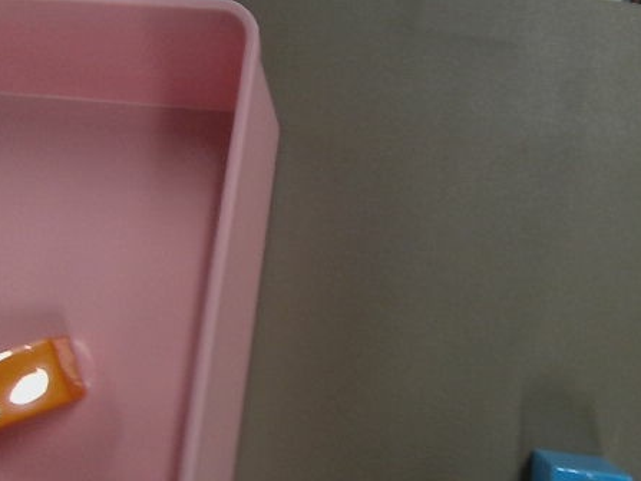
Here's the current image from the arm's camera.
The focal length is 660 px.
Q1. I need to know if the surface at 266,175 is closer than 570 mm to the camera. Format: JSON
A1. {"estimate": true}

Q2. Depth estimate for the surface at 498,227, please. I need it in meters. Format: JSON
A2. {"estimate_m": 0.315}

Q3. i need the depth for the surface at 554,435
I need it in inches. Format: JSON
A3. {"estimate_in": 11.9}

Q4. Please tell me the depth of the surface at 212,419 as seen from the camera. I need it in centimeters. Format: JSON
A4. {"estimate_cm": 24.0}

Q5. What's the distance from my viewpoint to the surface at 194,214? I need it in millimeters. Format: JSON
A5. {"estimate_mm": 330}

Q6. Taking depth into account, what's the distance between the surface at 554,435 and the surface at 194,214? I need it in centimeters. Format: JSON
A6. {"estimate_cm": 19.9}

